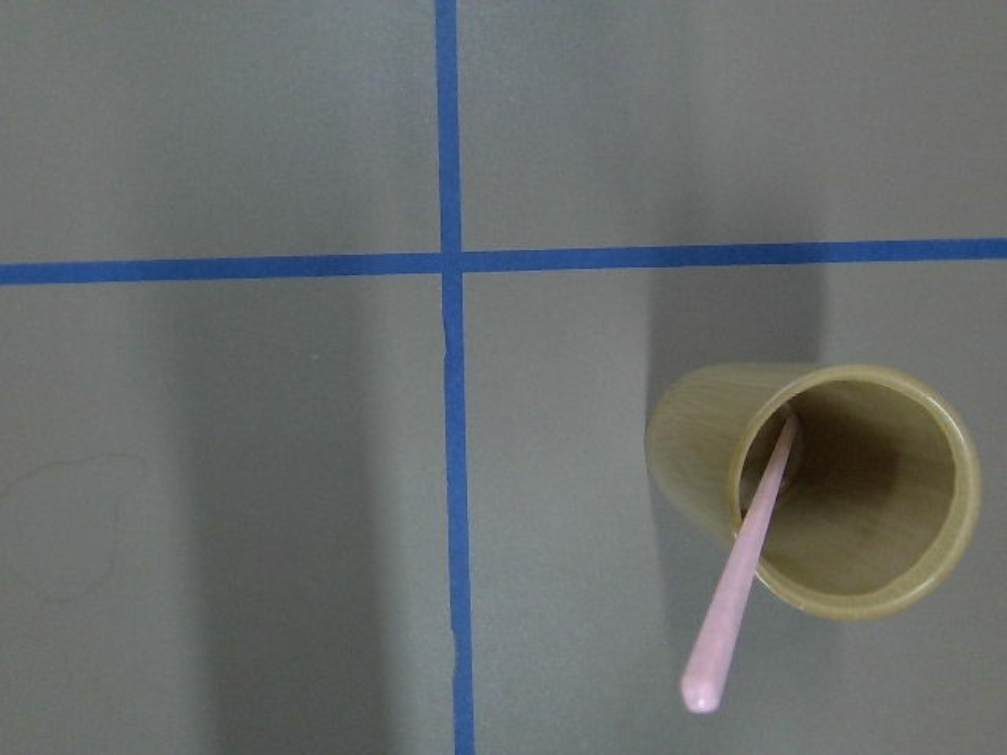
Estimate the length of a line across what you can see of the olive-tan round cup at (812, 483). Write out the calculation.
True size ≈ 7.9 cm
Endpoints: (812, 365), (812, 612)
Size in pixels = 612 - 365 = 247 px
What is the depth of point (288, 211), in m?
0.351
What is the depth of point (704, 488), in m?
0.257
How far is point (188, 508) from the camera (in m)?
0.358
